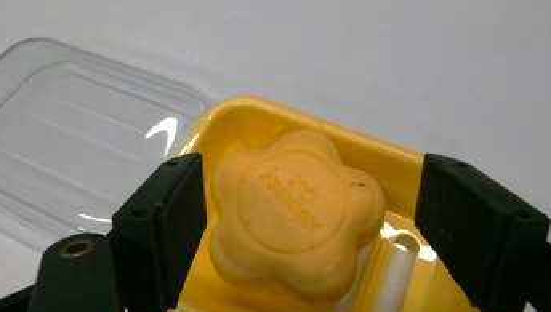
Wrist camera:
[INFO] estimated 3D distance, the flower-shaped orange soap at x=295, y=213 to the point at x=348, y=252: 21 millimeters
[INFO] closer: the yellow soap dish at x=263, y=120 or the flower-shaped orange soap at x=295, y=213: The flower-shaped orange soap
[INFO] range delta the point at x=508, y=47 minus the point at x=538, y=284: 146 millimeters
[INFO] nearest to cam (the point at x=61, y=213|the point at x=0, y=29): The point at x=61, y=213
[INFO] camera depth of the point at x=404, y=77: 201 millimeters
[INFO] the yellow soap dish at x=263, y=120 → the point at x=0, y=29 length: 212 millimeters
